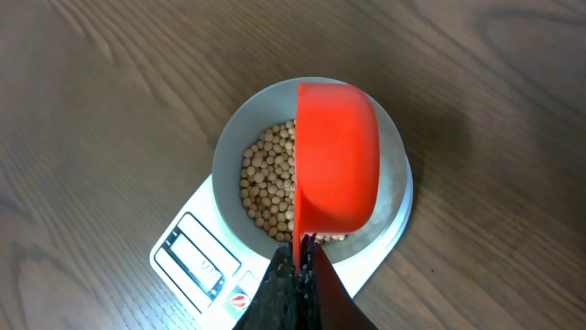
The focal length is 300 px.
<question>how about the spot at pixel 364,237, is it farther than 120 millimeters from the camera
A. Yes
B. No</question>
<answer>A</answer>
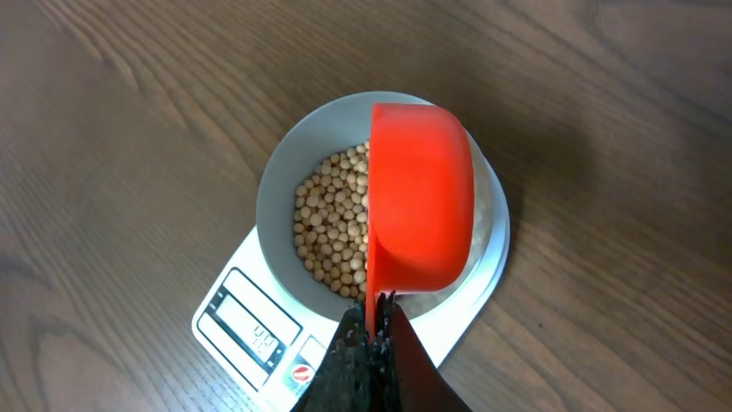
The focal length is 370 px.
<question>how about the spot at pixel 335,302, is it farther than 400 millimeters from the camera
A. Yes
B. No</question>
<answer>B</answer>
